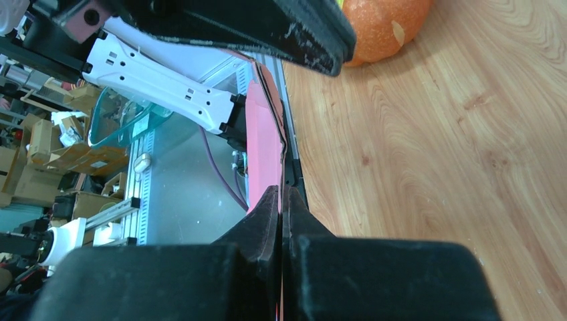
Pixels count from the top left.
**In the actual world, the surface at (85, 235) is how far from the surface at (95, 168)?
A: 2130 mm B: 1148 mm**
A

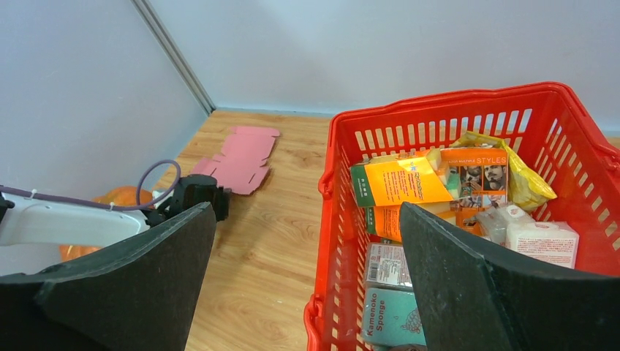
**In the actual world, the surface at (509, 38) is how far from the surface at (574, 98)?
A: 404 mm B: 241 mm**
B

